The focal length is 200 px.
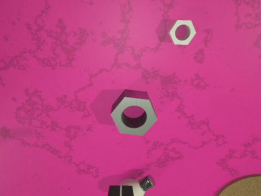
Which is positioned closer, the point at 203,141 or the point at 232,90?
the point at 232,90

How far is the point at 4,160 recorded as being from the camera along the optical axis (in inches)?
9.10

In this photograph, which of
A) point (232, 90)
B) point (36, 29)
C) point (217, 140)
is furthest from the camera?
point (217, 140)

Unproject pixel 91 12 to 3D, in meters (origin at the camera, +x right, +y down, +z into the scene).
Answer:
(-0.033, -0.073, 0.169)

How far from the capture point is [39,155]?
228 mm

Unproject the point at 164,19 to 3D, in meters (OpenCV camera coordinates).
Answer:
(0.030, -0.068, 0.172)

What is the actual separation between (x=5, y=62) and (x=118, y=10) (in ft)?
0.385

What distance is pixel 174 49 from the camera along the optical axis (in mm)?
182

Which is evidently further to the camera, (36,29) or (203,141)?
(203,141)

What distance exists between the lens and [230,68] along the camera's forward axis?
0.624 ft

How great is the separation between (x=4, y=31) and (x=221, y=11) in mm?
191

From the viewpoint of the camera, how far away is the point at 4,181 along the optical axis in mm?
244

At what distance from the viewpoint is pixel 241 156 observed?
0.231 meters

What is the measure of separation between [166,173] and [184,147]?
0.042m

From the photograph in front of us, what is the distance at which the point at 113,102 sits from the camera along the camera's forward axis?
0.665 ft

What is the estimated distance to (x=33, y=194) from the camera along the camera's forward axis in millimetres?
253

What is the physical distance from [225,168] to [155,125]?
0.342ft
